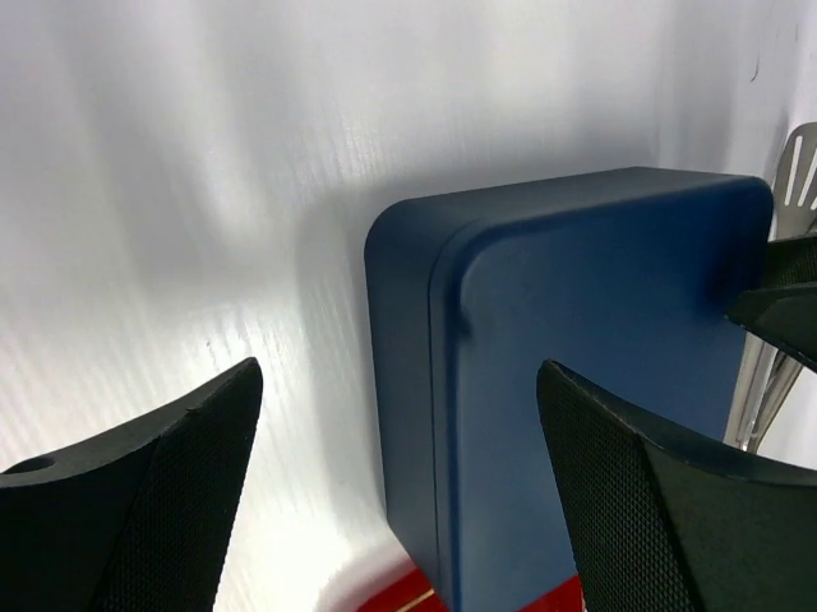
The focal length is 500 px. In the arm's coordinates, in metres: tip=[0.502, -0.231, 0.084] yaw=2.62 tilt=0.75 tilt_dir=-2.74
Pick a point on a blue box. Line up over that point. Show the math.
Blue box: pixel (605, 273)
Spot straight below the gripper: (318, 310)
Offset right in the picture ≈ 0.089 m
Offset up in the picture ≈ 0.019 m
Picture right, in the arm's axes = (cos(yaw), sin(yaw)) = (cos(2.62), sin(2.62)) = (-0.867, 0.498)
Picture up, in the arm's axes = (-sin(yaw), cos(yaw)) = (-0.498, -0.867)
Move = offset right × picture right + offset up × picture up = 0.089 × (-0.867, 0.498) + 0.019 × (-0.498, -0.867) = (-0.087, 0.028) m
Target = tip + move = (0.502, -0.231) + (-0.087, 0.028) = (0.415, -0.203) m
Distance to move = √((-0.087)² + 0.028²) = 0.091 m
Lined up before the move (within 0.02 m)? 0.091 ≥ 0.02, so no
